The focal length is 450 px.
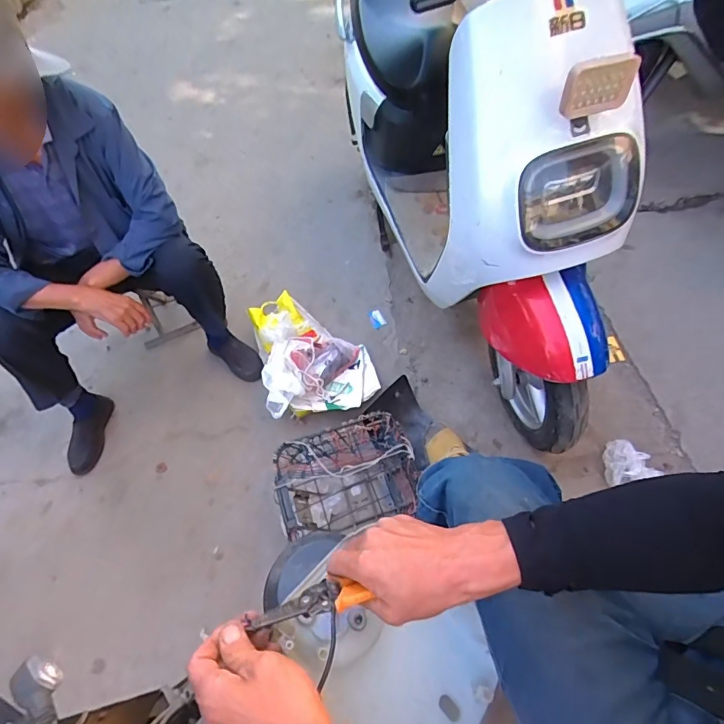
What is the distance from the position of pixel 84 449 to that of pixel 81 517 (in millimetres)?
183

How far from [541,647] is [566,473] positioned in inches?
31.08

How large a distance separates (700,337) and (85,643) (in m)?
1.791

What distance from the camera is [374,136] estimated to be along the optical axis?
119.0 cm

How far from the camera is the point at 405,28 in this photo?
101.2cm

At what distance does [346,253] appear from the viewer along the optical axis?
162.2cm

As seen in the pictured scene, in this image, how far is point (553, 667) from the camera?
0.423 meters

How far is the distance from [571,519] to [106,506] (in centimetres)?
122.6

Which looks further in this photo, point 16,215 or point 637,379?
point 637,379

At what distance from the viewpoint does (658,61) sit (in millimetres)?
1678

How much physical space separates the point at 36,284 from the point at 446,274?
2.958 feet

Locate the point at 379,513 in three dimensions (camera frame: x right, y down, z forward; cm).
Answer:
(4.3, 37.5, 111.5)

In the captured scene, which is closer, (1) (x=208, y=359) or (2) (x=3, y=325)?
(2) (x=3, y=325)

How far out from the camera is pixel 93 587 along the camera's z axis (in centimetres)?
110.6

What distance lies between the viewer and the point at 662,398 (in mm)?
1210

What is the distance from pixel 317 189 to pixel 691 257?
134.7 centimetres

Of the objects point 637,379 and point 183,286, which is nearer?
point 183,286

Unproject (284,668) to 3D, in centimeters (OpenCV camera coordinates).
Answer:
(-6.1, 24.4, 35.9)

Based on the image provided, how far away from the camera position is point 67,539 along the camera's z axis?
118.1 cm

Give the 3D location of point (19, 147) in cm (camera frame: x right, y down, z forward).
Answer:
(-66.5, -41.6, 87.3)

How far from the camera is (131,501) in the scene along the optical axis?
47.62 inches
